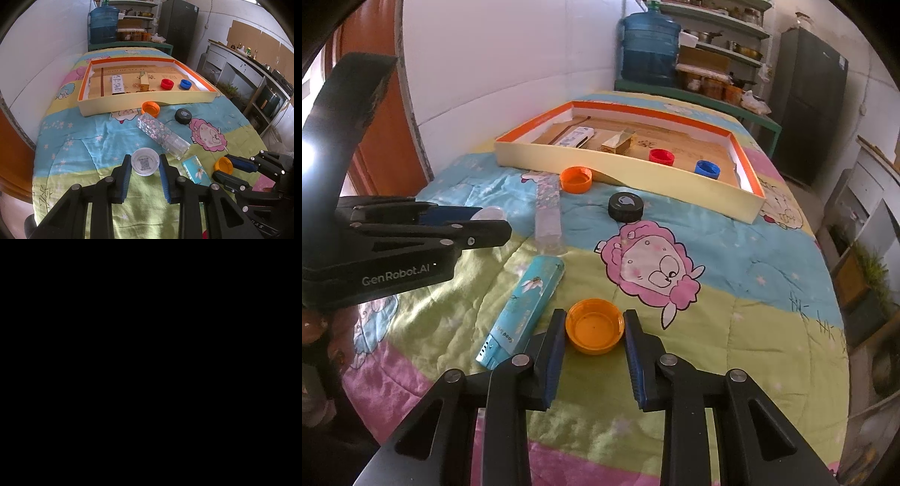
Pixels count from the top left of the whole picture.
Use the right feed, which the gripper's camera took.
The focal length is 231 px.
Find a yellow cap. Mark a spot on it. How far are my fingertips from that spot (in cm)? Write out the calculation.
Where the fingertips would meet: pixel (598, 319), depth ≈ 12.9 cm
Yellow cap: pixel (594, 325), depth ≈ 11.9 cm
Ahead = object depth - fingertip depth = 11.9 - 12.9 = -1.0 cm
Right of the fingertips ≈ -0.2 cm
Down from the fingertips ≈ 0.1 cm
Straight-line distance = √(ahead² + right² + down²) = √((-1.0)² + (-0.2)² + 0.1²) = 1.0 cm
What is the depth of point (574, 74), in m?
0.508
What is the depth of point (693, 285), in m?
0.147
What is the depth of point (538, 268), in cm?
14.1
